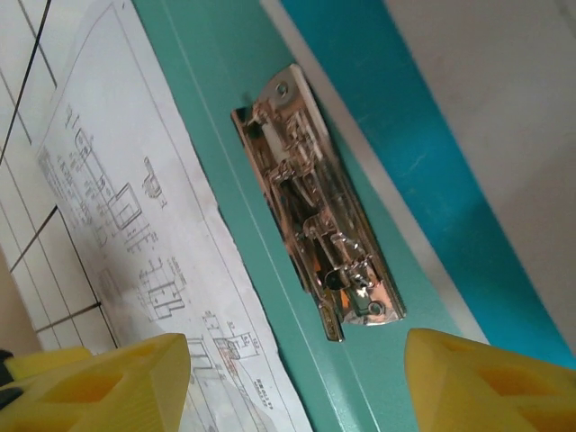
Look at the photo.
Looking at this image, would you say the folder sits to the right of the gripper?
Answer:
No
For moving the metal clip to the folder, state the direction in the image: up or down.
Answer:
up
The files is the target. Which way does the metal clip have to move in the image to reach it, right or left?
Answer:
left
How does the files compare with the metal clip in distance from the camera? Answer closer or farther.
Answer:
farther
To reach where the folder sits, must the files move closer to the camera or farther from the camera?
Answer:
closer
